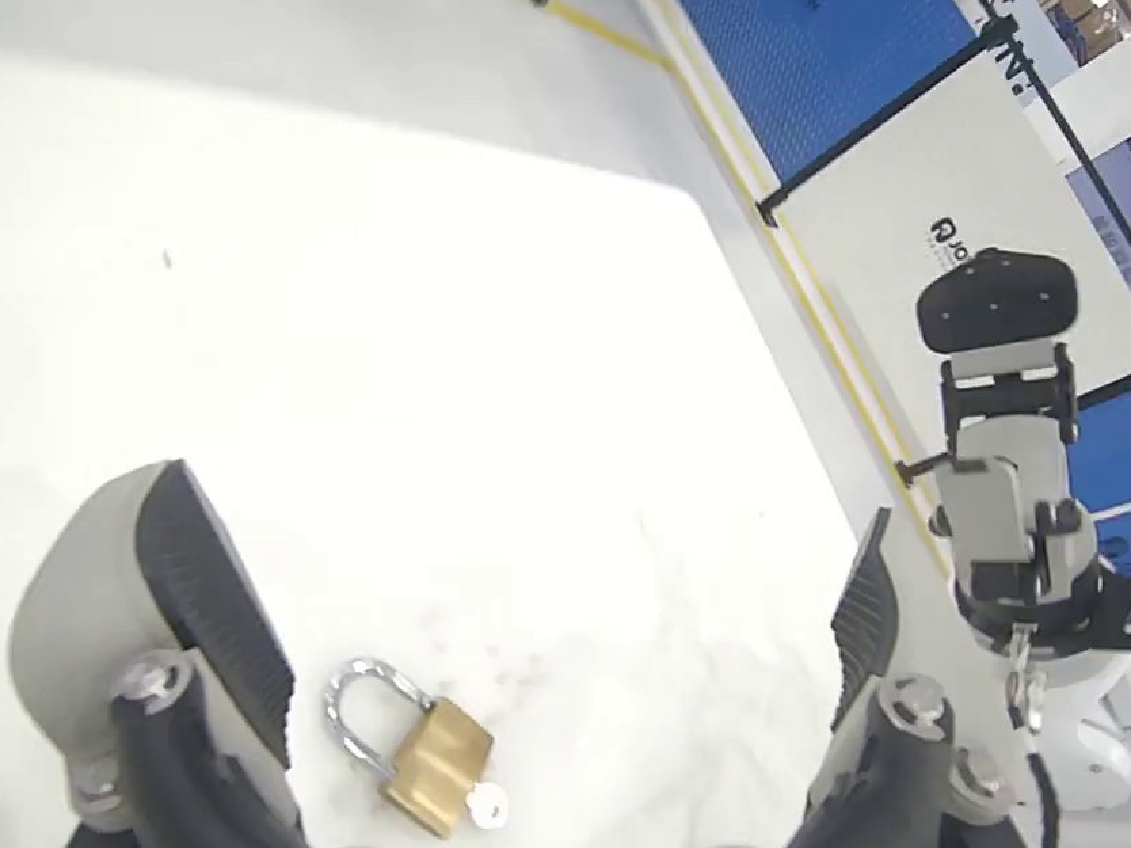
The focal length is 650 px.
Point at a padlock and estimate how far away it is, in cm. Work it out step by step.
Location: (434, 778)
Edge pixels: (381, 793), (454, 705)
Size in the image = √((454 − 381)² + (793 − 705)²) = 114 px
Real size ≈ 4.3 cm
Depth = focal length × real size ÷ size in the image = 650 × 4.3 ÷ 114 = 24.5 cm
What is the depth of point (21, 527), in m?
0.20
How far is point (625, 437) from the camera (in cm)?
45.2
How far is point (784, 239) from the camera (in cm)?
312.6
